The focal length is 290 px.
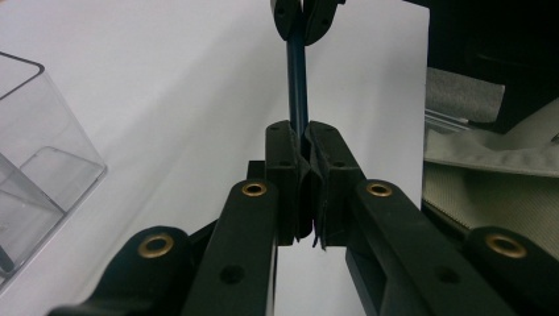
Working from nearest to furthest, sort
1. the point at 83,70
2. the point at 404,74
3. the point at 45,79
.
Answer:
the point at 45,79, the point at 83,70, the point at 404,74

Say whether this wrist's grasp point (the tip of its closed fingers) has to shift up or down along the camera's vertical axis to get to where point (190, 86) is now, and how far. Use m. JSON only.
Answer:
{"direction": "up", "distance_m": 0.065}

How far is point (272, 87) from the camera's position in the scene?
0.286 m

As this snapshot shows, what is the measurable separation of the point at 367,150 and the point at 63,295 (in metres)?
0.229

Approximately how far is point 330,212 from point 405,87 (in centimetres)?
26.8

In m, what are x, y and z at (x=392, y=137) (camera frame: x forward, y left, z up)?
(0.257, -0.101, 0.019)

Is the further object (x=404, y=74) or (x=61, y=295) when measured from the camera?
(x=404, y=74)

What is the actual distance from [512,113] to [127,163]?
41.8cm

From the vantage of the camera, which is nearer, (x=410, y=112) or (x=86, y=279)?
(x=86, y=279)

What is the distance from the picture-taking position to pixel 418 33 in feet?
1.250

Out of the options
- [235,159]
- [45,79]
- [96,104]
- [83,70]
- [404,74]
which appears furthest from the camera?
[404,74]

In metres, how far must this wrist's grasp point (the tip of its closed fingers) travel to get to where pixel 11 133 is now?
0.136

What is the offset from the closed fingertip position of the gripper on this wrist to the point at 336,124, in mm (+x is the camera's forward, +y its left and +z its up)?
(153, -48, 26)

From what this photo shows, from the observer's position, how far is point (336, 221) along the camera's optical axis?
0.275ft

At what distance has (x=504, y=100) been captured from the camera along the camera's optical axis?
1.147 ft

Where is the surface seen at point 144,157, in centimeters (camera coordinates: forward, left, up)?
(22.1, 10.5, 0.1)

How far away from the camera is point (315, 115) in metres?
0.267

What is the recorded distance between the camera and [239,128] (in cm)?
24.8

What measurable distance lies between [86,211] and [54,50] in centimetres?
20.8

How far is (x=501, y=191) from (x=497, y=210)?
0.064 ft

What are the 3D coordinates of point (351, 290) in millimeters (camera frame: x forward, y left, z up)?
(173, -44, -80)

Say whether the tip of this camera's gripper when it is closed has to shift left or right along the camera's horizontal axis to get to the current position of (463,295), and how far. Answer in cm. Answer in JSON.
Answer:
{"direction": "right", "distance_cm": 2.5}

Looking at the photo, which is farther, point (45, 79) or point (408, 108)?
point (408, 108)

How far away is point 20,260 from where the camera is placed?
0.537ft

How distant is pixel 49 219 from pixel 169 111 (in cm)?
12.1

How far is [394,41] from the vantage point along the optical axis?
36.3 centimetres

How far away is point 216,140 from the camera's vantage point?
0.781ft
